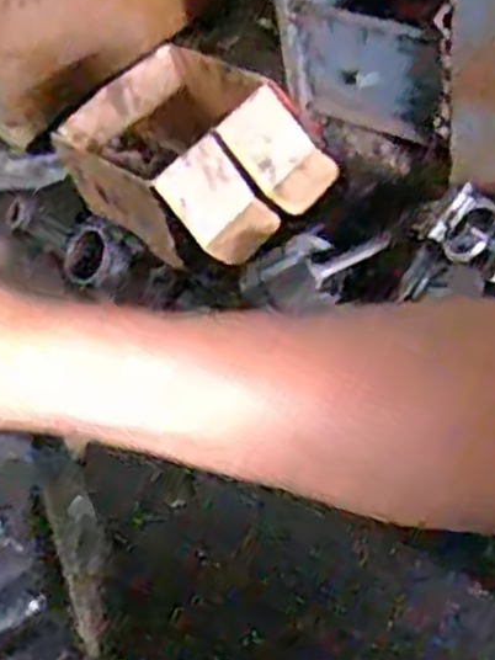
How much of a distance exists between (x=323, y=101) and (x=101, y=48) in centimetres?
41.0

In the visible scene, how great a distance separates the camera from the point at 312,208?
3.652ft

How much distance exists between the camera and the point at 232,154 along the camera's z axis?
3.552 ft

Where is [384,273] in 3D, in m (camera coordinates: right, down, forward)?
(0.152, -0.062, 0.981)

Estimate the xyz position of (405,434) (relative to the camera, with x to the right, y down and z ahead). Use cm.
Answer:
(6.1, 4.0, 34.2)

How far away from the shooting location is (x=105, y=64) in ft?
4.725

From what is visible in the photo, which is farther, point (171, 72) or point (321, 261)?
point (171, 72)

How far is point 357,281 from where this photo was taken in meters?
0.995

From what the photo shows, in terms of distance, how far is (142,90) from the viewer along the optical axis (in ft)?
3.970

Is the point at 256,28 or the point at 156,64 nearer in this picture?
the point at 156,64

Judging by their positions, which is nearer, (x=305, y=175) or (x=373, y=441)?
(x=373, y=441)

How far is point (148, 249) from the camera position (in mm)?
1161

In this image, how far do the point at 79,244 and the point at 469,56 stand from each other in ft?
1.896

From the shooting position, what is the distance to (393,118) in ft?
3.823

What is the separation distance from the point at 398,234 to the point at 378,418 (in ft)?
2.074

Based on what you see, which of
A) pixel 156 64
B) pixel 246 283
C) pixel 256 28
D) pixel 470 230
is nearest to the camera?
pixel 470 230

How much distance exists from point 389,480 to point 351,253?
0.674 m

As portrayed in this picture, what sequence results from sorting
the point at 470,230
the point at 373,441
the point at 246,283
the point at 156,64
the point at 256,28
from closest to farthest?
1. the point at 373,441
2. the point at 470,230
3. the point at 246,283
4. the point at 156,64
5. the point at 256,28

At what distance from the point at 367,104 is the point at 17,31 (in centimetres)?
52.5

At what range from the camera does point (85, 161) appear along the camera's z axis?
3.732 ft

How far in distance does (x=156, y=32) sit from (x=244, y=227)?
1.909 ft

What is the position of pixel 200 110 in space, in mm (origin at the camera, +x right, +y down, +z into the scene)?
(-65, -306, 1247)

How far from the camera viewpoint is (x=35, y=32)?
4.314ft
